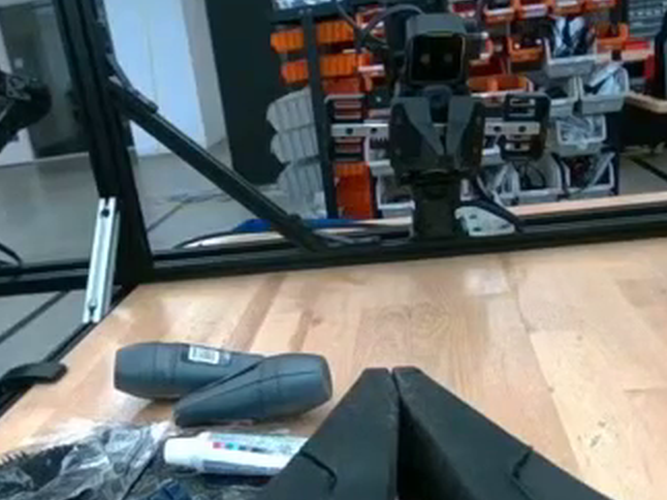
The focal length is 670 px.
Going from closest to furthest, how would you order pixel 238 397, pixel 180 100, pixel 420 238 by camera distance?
pixel 238 397
pixel 420 238
pixel 180 100

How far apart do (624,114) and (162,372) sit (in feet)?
8.249

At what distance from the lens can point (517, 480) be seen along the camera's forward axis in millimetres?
67

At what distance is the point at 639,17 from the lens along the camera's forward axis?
2.591 m

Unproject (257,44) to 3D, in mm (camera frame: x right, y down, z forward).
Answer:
(-411, -1094, 3628)

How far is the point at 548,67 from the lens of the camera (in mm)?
2293

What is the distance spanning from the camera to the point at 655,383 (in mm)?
450

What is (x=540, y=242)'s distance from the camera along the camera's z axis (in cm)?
74.1

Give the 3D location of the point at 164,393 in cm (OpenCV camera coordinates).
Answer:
(-12.8, 10.8, 49.9)

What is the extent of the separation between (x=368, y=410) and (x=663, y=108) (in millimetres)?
2465

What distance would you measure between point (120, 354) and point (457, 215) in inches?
16.32

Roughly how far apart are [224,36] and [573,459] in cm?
368.2

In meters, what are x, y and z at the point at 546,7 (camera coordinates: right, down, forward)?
(0.737, -0.841, 2.376)

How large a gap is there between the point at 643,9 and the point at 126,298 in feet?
8.296

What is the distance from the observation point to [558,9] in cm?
238.4

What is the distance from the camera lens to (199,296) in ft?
2.409

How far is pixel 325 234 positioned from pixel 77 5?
0.361 m

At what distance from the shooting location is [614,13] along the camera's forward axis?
2477mm

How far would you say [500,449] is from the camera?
0.244ft

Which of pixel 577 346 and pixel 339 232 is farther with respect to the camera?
pixel 339 232

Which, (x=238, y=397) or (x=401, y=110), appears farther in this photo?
(x=401, y=110)

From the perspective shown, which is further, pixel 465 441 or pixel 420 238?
pixel 420 238

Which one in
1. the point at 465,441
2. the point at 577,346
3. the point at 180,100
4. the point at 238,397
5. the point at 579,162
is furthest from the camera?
the point at 180,100
